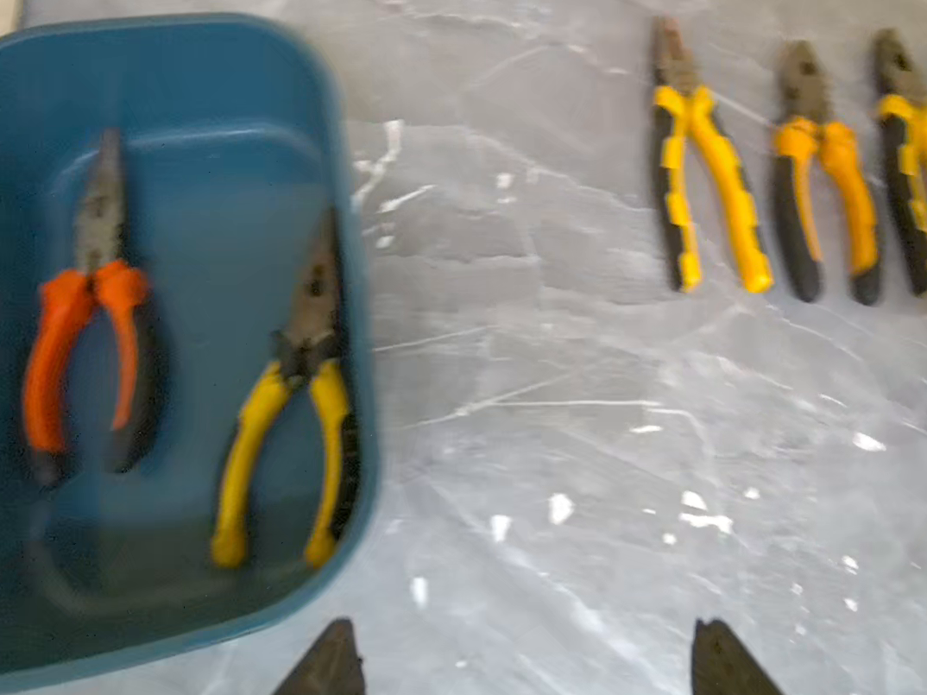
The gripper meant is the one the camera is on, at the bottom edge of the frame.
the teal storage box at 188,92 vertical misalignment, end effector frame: up: 55 mm
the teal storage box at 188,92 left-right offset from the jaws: left: 162 mm
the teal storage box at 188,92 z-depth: 284 mm
